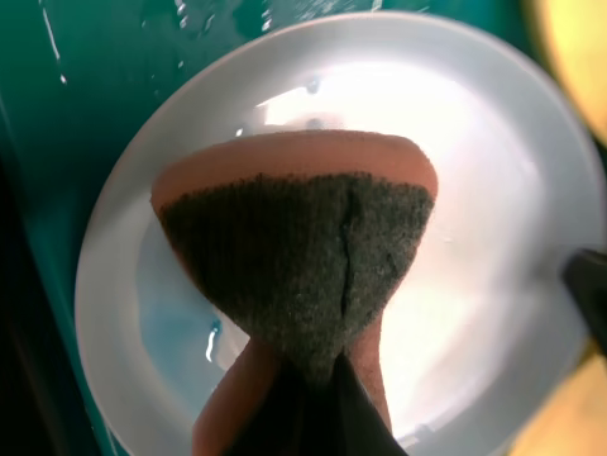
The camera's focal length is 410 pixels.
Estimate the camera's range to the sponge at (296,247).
0.081 m.
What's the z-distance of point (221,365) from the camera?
0.153 m.
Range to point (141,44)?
0.123 m.
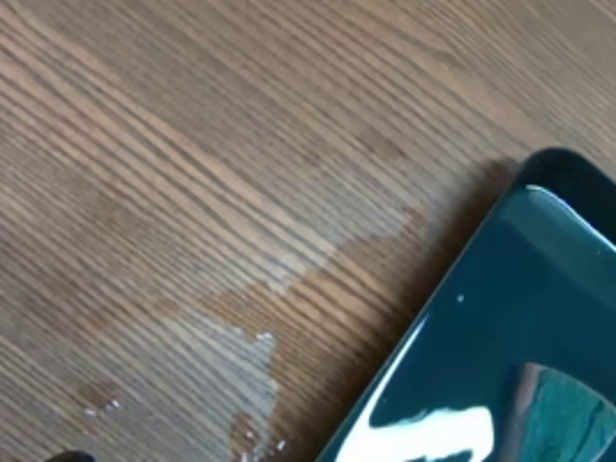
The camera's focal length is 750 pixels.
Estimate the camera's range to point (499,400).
0.348 m.
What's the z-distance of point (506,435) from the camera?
0.345 m.
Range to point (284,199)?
0.357 m.
